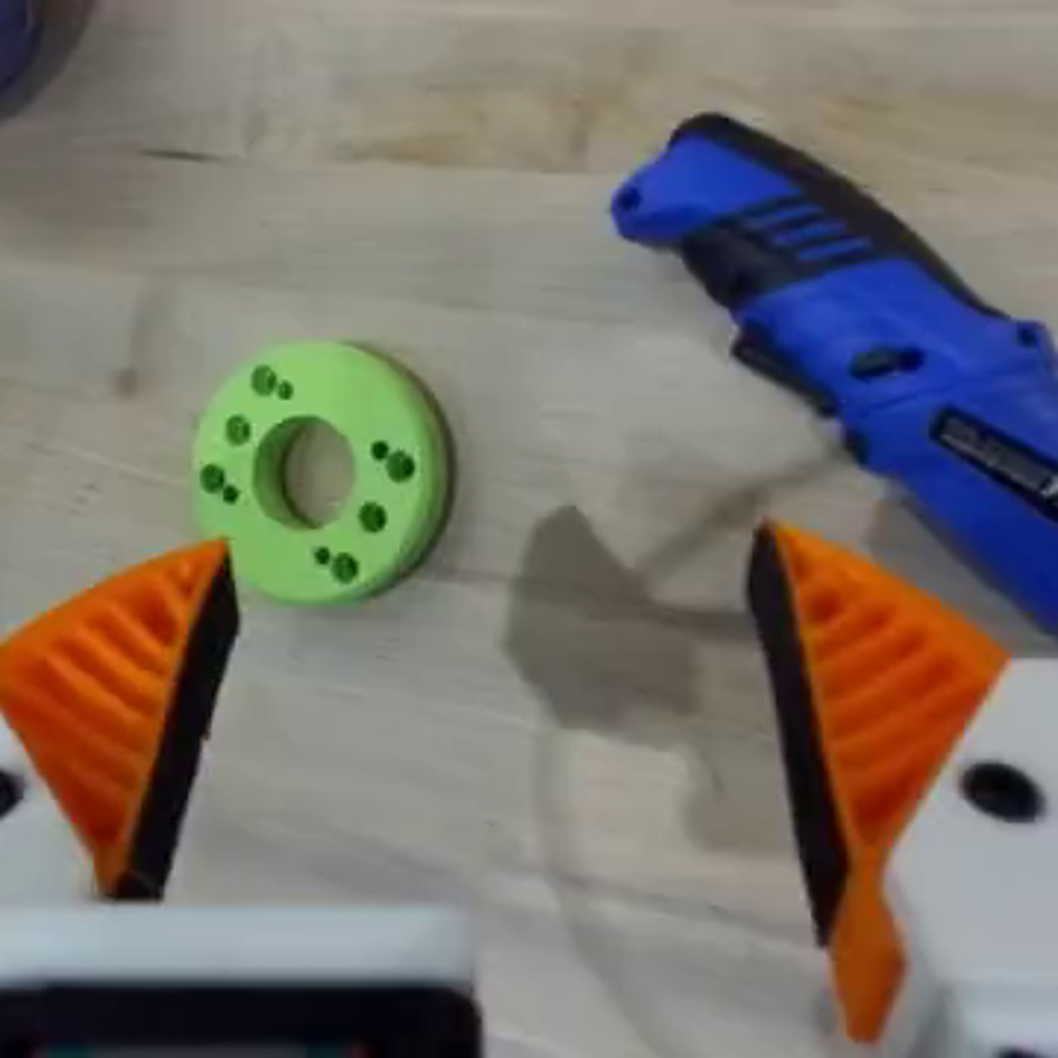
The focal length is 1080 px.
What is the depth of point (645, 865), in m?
0.34
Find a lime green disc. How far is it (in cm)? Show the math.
Location: (307, 383)
Endpoints: (323, 342), (323, 601)
Size in pixels = 601 - 342 = 259 px
True size ≈ 8.5 cm
Distance = focal length · true size / size in pixels = 1080 · 8.5 / 259 = 35.4 cm
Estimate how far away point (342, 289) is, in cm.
37.2
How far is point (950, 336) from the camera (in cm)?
26.7
